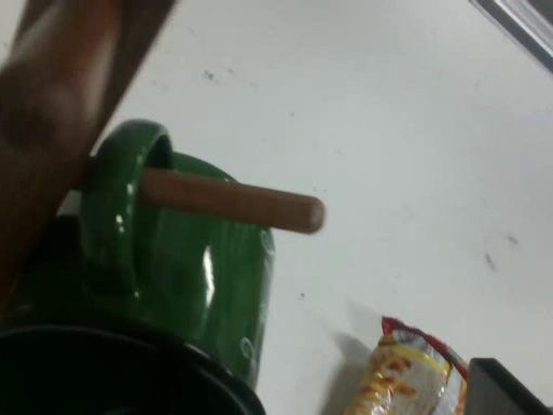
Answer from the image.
3D dist the rounded wooden peg at [230, 201] to the mug at [185, 270]	3 cm
the rounded wooden peg measured length	5 cm
less depth (the mug vs the rounded wooden peg)	the rounded wooden peg
